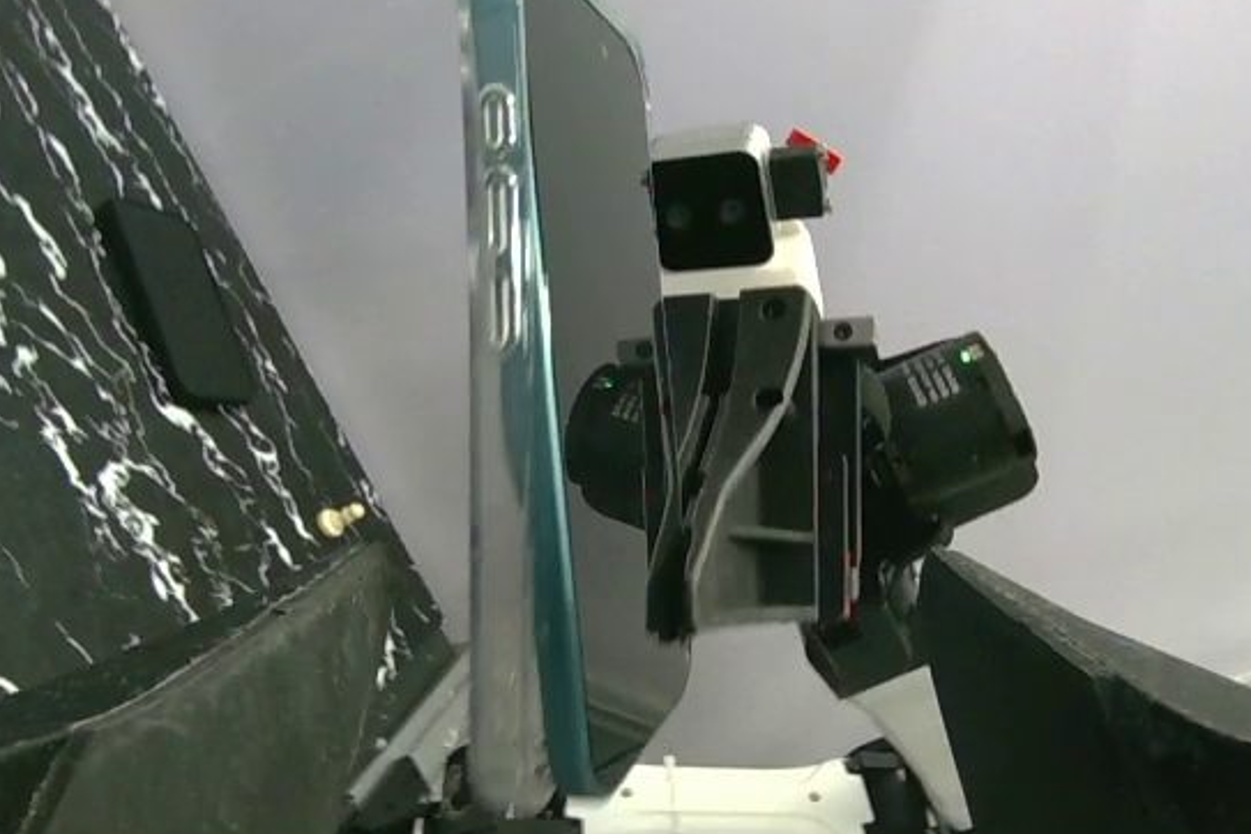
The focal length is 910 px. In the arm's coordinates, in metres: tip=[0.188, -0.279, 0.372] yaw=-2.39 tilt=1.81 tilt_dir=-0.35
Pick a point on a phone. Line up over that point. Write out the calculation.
Phone: at (577, 687)
Spot straight below the gripper: (558, 614)
Gap right in the picture ≈ 0.012 m
Gap up in the picture ≈ -0.005 m
Picture right, in the arm's axes = (cos(yaw), sin(yaw)) = (cos(-2.39), sin(-2.39)) = (-0.731, -0.683)
Picture up, in the arm's axes = (-sin(yaw), cos(yaw)) = (0.683, -0.731)
Move = gap right × picture right + gap up × picture up = 0.012 × (-0.731, -0.683) + (-0.005) × (0.683, -0.731) = (-0.012, -0.005) m
New position = tip + move = (0.188, -0.279) + (-0.012, -0.005) = (0.176, -0.284) m
Distance to move = √((-0.012)² + (-0.005)²) = 0.013 m
Lined up already (within 0.02 m)? 0.013 < 0.02, so yes
